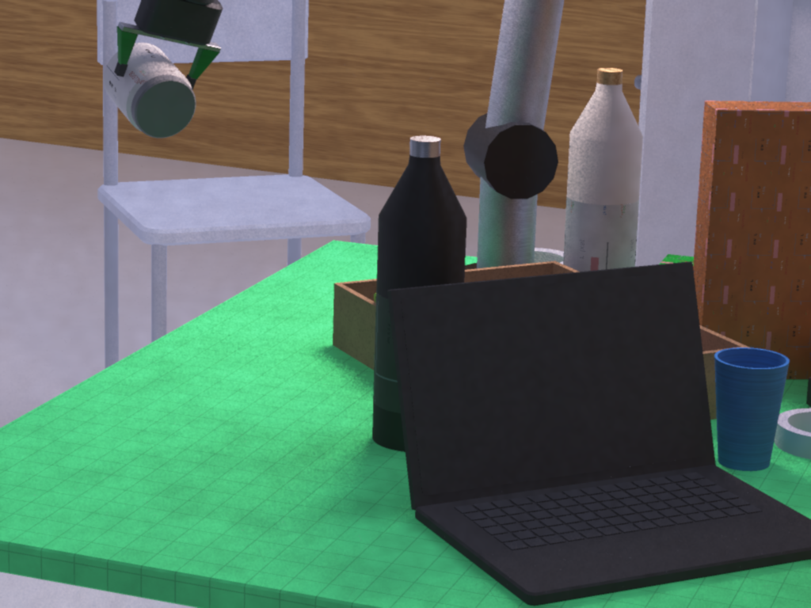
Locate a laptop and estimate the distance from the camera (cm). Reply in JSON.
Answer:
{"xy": [575, 435], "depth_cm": 202.3}

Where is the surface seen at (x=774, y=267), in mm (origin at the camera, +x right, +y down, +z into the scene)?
(412, -41, 2371)

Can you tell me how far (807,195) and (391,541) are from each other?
2.385 feet

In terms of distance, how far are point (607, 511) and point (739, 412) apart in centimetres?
21.5

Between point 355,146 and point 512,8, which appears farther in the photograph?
point 355,146

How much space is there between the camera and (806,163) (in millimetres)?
2343

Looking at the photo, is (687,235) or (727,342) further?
(687,235)

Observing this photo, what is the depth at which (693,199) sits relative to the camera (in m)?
3.92

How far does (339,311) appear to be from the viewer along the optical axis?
8.075 ft

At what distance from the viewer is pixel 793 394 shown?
235.6 cm

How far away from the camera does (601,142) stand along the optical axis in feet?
8.29

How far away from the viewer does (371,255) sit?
2910mm

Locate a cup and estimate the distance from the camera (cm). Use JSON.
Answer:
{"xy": [748, 405], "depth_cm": 208.1}

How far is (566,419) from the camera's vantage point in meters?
2.02

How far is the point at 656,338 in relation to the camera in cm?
206.9

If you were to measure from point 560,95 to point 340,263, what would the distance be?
10.926ft

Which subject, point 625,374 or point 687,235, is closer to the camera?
point 625,374

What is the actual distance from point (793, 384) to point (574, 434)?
46.3 centimetres

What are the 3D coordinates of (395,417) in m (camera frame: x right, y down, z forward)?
(-0.010, 0.114, 2.125)
